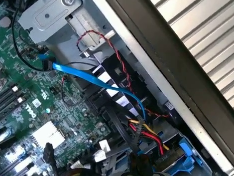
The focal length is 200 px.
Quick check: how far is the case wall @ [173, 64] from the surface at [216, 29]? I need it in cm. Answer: 22.6 cm
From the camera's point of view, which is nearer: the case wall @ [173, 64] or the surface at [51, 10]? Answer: The case wall @ [173, 64]
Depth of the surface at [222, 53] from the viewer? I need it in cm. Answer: 35.4 cm
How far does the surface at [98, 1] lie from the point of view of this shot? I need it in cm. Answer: 19.3 cm
